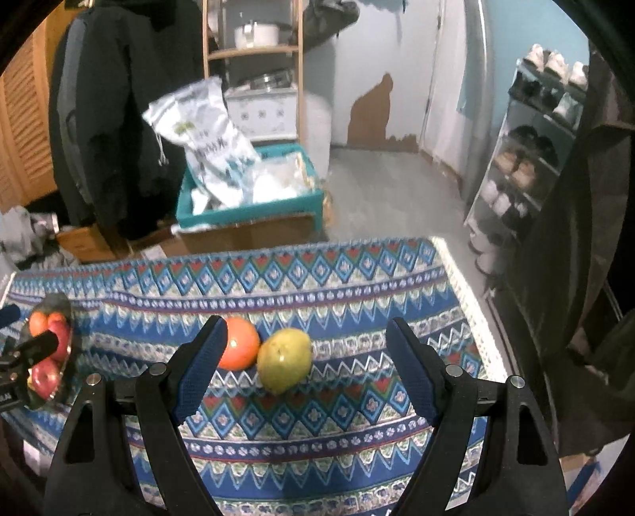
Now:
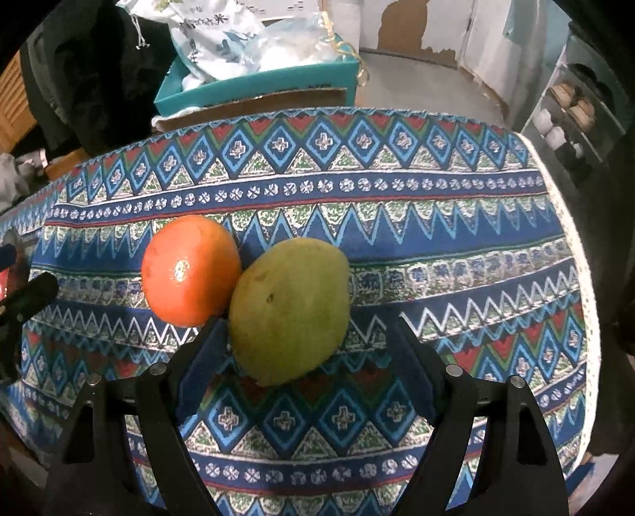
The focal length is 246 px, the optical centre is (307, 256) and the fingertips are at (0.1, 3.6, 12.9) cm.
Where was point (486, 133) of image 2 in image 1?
[402, 249]
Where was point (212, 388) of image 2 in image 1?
[242, 404]
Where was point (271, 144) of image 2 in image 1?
[268, 273]
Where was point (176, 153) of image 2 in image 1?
[210, 273]
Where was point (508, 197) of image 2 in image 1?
[415, 289]
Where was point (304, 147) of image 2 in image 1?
[287, 275]
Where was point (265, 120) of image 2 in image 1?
[264, 257]
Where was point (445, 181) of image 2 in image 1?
[370, 288]
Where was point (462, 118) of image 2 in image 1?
[386, 241]
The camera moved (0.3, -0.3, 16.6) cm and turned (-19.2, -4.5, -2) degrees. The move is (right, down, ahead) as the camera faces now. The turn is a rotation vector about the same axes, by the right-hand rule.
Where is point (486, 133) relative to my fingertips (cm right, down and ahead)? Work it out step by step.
Same point in image 1: (402, 249)
Lens distortion: too large to triangulate
Depth ≈ 18.0 cm
Right of the camera ≈ 18.6 cm
Down from the camera ≈ -12.8 cm
From the fingertips = (right, down, depth) - fingertips = (18.6, -12.8, 18.0) - (0.1, 3.6, 12.9) = (18.5, -16.4, 5.1) cm
Between the fingers? no
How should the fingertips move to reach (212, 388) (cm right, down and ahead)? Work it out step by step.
Same point in image 1: (242, 404)
Lens distortion: too large to triangulate
Depth ≈ 13.7 cm
Right of the camera ≈ -6.2 cm
Down from the camera ≈ 8.7 cm
From the fingertips = (right, down, depth) - fingertips = (-6.2, 8.7, 13.7) - (0.1, 3.6, 12.9) = (-6.3, 5.1, 0.8) cm
Between the fingers? no
